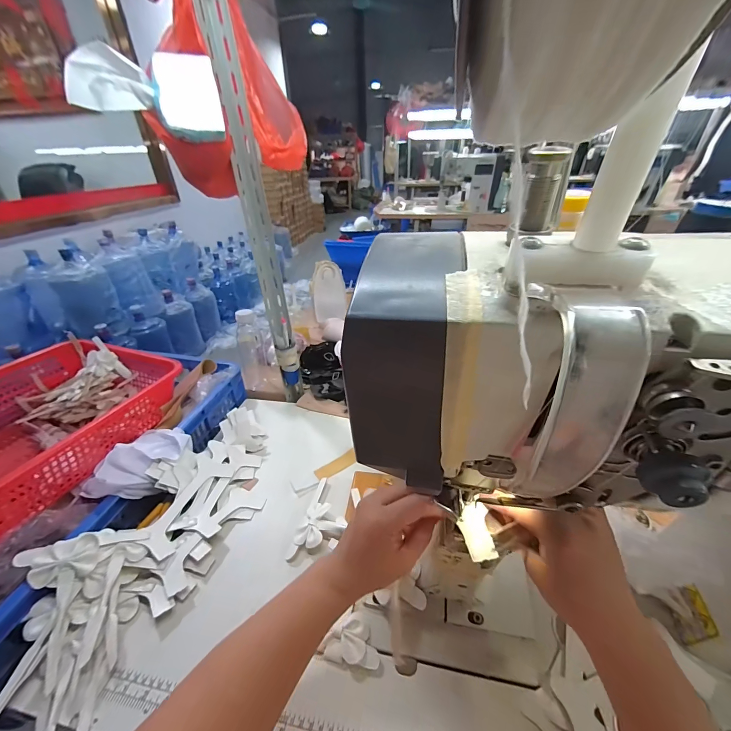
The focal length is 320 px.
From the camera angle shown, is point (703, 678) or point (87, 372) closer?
point (703, 678)

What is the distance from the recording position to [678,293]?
0.439 feet

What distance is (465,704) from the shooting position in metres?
0.331

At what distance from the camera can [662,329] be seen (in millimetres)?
125

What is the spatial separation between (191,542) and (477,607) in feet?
1.278

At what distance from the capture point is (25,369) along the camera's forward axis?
662mm

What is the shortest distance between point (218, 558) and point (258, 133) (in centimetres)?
63.2

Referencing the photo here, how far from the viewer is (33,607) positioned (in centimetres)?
38.3

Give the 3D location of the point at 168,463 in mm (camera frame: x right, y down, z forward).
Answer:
(-322, 160, 532)

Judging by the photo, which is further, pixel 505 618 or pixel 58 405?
pixel 58 405

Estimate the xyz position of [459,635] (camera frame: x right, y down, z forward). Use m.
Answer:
(0.107, 0.308, 0.370)

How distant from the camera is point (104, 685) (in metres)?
0.349

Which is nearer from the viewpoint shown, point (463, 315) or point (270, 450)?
point (463, 315)

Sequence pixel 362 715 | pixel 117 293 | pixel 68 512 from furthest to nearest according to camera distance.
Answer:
pixel 117 293, pixel 68 512, pixel 362 715

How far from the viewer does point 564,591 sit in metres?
0.246

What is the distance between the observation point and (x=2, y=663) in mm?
376

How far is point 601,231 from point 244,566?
0.535 meters

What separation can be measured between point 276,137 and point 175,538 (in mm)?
629

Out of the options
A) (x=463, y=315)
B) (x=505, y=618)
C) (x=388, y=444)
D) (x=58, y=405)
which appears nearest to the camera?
(x=463, y=315)

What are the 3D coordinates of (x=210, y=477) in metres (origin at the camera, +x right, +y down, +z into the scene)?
(-0.260, 0.188, 0.544)

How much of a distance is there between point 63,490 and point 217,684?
1.525 ft

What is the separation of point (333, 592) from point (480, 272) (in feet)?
0.980

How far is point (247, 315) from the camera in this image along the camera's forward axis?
74.4 cm
